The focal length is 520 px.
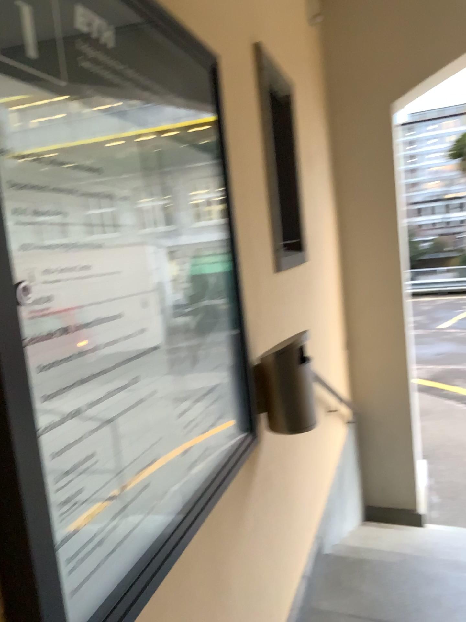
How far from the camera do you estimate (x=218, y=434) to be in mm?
1391

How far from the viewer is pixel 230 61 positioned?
1704mm

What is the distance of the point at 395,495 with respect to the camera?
4.15m

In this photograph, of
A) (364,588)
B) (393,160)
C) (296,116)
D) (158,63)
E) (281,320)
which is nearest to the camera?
(158,63)

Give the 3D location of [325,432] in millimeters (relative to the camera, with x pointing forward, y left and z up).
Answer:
(2809, -505, -693)

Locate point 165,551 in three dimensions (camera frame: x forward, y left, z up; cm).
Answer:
(104, 13, -50)

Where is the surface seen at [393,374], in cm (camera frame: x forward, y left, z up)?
(405, -126, -55)

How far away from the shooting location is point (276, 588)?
6.36ft

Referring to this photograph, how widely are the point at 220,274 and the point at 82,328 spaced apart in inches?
27.7

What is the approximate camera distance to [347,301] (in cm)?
407

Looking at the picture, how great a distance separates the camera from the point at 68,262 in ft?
2.66

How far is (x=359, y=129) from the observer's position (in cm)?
389

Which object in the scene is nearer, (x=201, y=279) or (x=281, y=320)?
(x=201, y=279)

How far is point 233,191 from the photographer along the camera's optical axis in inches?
71.1

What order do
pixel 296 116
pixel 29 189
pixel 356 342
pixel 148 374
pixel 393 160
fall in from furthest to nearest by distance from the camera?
pixel 356 342 > pixel 393 160 > pixel 296 116 > pixel 148 374 > pixel 29 189

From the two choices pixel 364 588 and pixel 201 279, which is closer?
pixel 201 279

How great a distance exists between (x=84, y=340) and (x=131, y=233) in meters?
0.27

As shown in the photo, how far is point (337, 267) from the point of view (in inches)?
160

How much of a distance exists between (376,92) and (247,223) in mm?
2419

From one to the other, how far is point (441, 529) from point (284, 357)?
2582 millimetres

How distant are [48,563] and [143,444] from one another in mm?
328

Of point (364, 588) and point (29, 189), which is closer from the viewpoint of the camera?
point (29, 189)

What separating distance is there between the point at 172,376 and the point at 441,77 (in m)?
3.42
